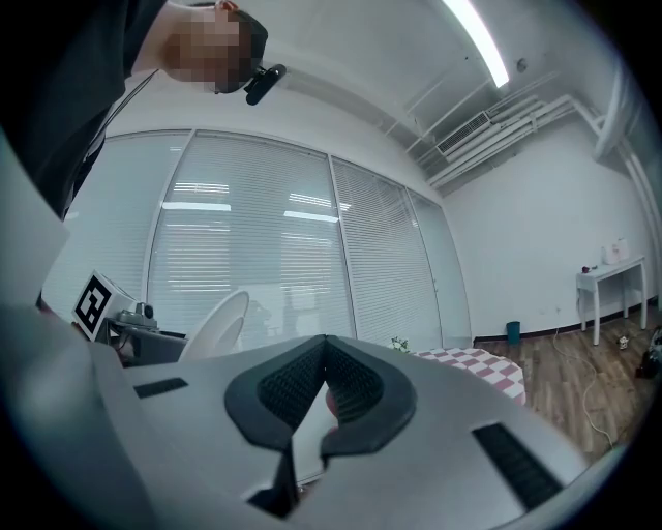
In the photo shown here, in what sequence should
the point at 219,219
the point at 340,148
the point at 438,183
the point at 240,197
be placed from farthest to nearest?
1. the point at 438,183
2. the point at 340,148
3. the point at 240,197
4. the point at 219,219

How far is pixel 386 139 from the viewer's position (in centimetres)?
202.5

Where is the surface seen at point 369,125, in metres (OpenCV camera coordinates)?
(0.617, -2.066, 1.921)

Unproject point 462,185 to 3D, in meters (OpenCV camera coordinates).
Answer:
(2.352, -1.308, 2.096)

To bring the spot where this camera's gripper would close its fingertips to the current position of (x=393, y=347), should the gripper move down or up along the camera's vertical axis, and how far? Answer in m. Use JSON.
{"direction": "down", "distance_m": 0.431}

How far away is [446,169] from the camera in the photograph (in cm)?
192.1

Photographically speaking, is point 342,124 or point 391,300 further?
point 342,124

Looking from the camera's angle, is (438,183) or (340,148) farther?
(438,183)

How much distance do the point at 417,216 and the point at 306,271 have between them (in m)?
1.535

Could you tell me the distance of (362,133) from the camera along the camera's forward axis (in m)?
1.701

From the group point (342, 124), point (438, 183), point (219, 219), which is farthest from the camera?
point (438, 183)

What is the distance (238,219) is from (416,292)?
58.31 inches

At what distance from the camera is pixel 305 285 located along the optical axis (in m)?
0.851

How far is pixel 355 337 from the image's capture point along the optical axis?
887mm

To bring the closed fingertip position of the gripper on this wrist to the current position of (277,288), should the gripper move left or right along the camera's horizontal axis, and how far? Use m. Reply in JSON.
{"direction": "left", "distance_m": 0.263}

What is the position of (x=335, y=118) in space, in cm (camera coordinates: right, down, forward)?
(7.3, -174.5, 153.0)

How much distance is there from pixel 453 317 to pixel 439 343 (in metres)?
0.494

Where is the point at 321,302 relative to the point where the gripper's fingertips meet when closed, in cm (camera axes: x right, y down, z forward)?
(-4.2, 19.2, 75.9)

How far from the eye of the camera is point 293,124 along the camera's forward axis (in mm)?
1157

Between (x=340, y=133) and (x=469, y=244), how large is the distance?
249.5 centimetres

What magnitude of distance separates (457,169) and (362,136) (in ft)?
5.345

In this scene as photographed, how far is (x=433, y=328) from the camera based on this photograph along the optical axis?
1296mm

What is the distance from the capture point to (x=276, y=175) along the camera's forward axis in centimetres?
95.6

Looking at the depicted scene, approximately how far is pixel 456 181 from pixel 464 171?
1.203 ft

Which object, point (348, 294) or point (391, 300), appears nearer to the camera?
point (348, 294)

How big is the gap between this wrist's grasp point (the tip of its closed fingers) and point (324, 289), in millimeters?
800

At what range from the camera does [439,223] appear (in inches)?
78.60
